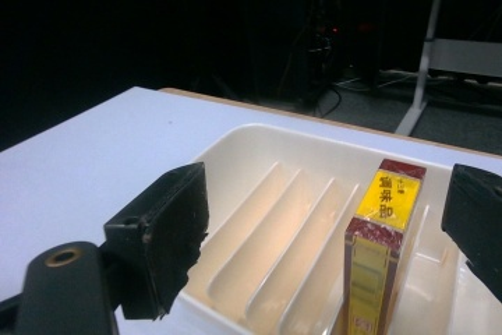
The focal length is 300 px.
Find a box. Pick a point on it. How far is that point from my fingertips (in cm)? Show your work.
Where the fingertips would meet: at (319, 184), depth ~ 11.2 cm
Box: at (378, 225), depth ~ 13.0 cm
Ahead = object depth - fingertip depth = 13.0 - 11.2 = 1.8 cm
Right of the fingertips ~ 2.7 cm
Down from the fingertips ~ 1.8 cm
Straight-line distance = sqrt(ahead**2 + right**2 + down**2) = sqrt(1.8**2 + 2.7**2 + 1.8**2) = 3.7 cm
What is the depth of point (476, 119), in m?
1.648
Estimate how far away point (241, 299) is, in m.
0.201
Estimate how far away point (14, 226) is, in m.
0.321
